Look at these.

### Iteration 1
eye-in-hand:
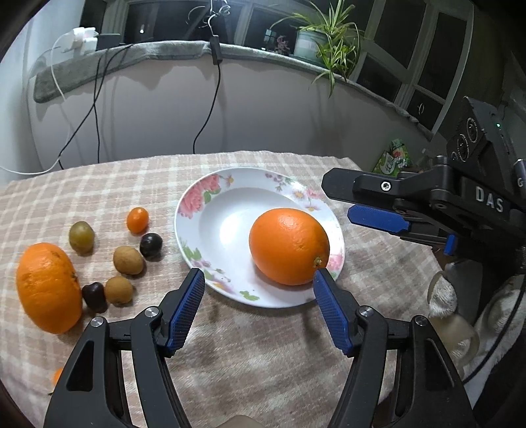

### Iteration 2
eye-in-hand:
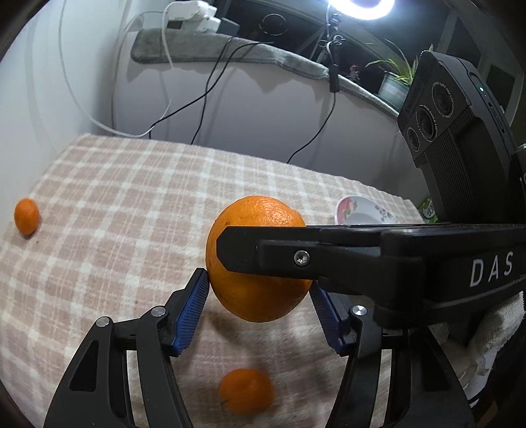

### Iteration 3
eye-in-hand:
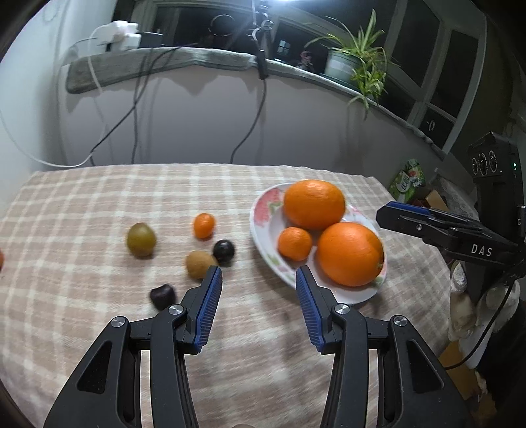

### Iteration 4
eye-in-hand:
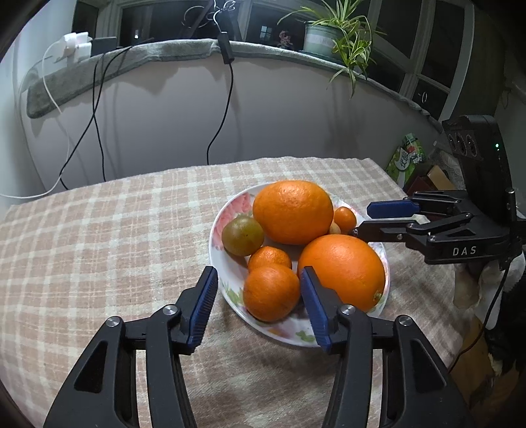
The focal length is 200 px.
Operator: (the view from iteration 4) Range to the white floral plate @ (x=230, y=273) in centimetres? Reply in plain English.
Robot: Approximately 15.3 cm.
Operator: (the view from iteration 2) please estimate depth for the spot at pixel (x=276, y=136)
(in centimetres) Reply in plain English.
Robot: Maybe 47.1 cm.
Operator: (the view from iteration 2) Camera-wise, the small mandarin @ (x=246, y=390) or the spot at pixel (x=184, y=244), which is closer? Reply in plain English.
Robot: The nearer one is the small mandarin @ (x=246, y=390).
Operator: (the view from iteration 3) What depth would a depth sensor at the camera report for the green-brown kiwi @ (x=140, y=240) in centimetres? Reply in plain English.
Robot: It's roughly 16.5 cm from the lens.
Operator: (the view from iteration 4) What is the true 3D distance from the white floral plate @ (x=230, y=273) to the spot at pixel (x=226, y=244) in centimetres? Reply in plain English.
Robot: About 2.3 cm, straight-line.
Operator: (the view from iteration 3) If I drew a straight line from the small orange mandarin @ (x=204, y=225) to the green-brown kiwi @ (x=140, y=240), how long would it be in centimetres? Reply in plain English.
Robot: Somewhere around 6.8 cm.
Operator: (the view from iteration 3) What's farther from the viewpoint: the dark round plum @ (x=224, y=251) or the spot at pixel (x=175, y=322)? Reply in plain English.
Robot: It's the dark round plum @ (x=224, y=251).
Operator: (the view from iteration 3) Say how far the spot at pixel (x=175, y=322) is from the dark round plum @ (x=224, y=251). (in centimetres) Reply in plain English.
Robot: 11.9 cm
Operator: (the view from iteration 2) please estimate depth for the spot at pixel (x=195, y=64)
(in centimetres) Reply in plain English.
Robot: 31.3 cm from the camera.
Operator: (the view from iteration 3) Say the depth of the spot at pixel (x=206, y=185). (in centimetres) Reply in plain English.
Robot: It's roughly 28.3 cm from the lens.
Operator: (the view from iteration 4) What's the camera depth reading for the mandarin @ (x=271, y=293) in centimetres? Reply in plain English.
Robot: It's 11.3 cm away.
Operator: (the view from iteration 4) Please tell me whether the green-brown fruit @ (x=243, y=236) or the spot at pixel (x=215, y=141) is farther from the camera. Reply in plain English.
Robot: The spot at pixel (x=215, y=141) is deeper.
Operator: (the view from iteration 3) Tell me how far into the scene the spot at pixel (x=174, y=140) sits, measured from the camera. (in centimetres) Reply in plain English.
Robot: 42.3 cm or so.
